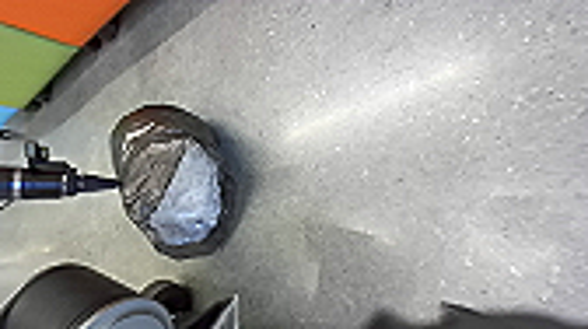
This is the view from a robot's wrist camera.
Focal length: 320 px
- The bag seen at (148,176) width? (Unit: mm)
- My estimate is 204 mm.
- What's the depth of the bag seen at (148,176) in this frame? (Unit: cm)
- Somewhere near 61.2 cm.
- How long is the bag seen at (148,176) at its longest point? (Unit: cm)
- That's around 33.9 cm.
